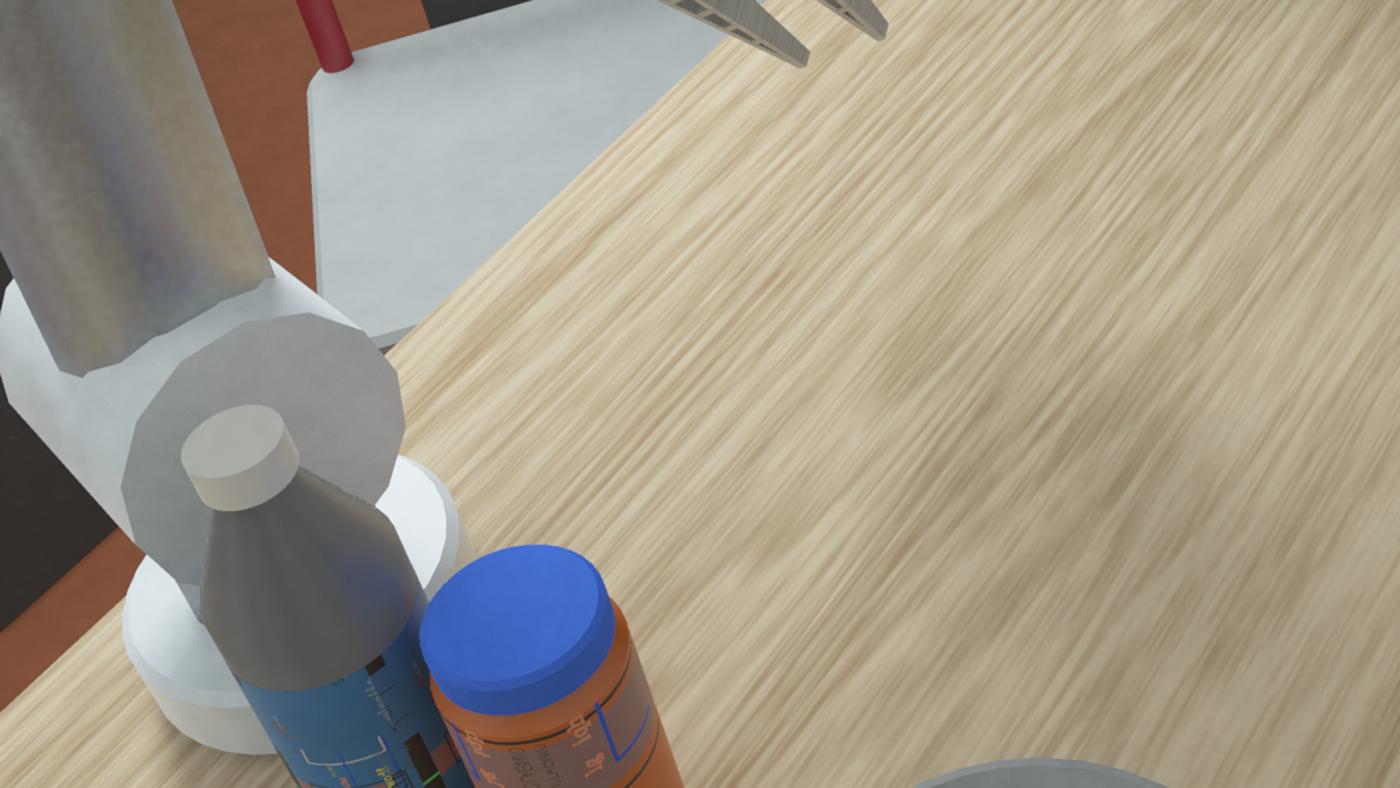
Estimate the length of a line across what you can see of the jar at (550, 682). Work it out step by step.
Real size ≈ 5.9 cm
Edge pixels: (444, 720), (637, 652)
Size in the image = √((637 - 444)² + (720 - 652)²) = 205 px
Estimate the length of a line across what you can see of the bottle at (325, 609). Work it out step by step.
Real size ≈ 6.1 cm
Edge pixels: (223, 656), (414, 569)
Size in the image = √((414 - 223)² + (656 - 569)²) = 210 px
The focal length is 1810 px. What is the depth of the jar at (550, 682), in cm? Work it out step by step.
Distance = focal length · real size / size in the image = 1810 · 5.9 / 205 = 52.1 cm
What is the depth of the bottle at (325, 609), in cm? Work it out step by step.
Distance = focal length · real size / size in the image = 1810 · 6.1 / 210 = 52.6 cm
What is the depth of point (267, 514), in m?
0.513
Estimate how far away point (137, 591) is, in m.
0.690
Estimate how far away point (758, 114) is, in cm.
91.7
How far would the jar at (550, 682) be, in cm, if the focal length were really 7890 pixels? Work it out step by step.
Distance = focal length · real size / size in the image = 7890 · 5.9 / 205 = 227.1 cm
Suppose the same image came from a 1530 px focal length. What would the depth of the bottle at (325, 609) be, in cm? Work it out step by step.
Distance = focal length · real size / size in the image = 1530 · 6.1 / 210 = 44.4 cm
